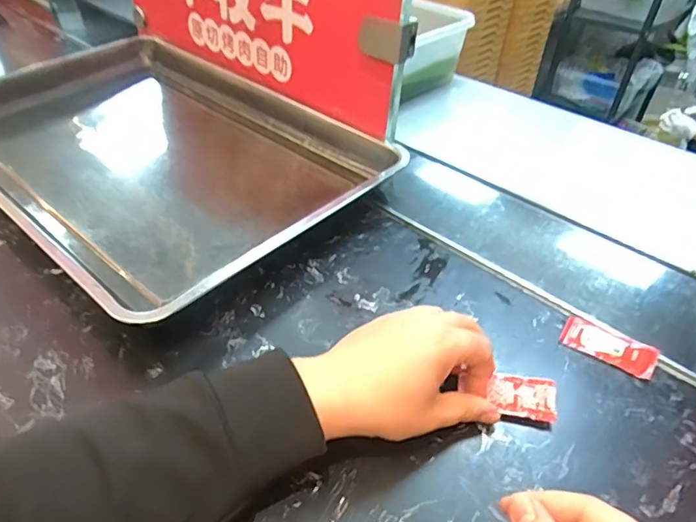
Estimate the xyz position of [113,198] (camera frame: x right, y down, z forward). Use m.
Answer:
(-0.274, -0.074, 0.593)

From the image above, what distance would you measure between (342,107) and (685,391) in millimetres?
473

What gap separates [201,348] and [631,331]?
388 millimetres

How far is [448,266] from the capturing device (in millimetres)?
544

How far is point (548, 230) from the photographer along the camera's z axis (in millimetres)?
595

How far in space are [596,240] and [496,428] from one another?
284mm

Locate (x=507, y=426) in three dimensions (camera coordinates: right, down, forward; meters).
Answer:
(0.124, 0.129, 0.412)

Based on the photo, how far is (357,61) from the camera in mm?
612

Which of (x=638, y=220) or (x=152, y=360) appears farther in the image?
(x=638, y=220)

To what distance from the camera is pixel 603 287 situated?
0.526 meters

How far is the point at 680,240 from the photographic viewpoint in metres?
0.828

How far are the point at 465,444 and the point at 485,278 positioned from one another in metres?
0.188

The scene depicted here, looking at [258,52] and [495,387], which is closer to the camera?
[495,387]

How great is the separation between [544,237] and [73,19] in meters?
1.148

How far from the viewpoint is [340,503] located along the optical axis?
356 millimetres

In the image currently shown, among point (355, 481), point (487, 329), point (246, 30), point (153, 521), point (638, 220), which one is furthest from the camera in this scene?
point (638, 220)

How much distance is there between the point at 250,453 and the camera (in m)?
0.314

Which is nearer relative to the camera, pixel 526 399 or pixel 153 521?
pixel 153 521

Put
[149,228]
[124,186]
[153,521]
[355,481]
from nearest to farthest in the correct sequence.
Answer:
[153,521] < [355,481] < [149,228] < [124,186]

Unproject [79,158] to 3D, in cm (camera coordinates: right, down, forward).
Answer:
(-34.8, -13.3, 65.4)

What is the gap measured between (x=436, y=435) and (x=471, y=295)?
161mm

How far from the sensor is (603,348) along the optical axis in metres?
0.466

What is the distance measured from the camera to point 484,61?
106.7 cm
